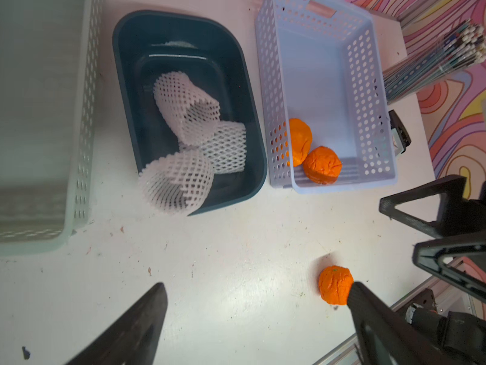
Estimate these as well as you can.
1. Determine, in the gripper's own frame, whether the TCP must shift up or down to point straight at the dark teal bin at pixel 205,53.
up
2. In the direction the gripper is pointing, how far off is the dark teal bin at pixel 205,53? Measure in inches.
12.6 inches
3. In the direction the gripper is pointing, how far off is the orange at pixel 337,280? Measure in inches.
7.1 inches
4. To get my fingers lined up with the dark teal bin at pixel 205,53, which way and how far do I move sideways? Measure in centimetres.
left: 8.4 centimetres
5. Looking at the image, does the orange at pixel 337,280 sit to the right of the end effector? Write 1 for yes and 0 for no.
1
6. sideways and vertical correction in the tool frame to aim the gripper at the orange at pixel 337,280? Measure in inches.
right: 5.5 inches, then down: 8.7 inches
